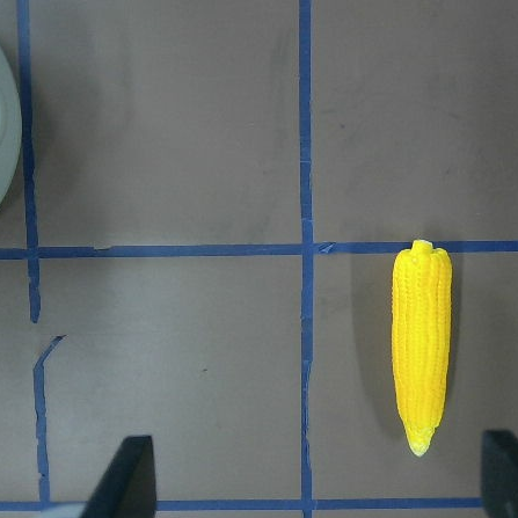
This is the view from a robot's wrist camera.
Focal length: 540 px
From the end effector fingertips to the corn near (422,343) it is 29.7 centimetres.
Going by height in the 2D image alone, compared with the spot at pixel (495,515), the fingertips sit higher.
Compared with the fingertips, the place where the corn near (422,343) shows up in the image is higher.
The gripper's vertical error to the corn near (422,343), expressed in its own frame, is 4.5 centimetres down.
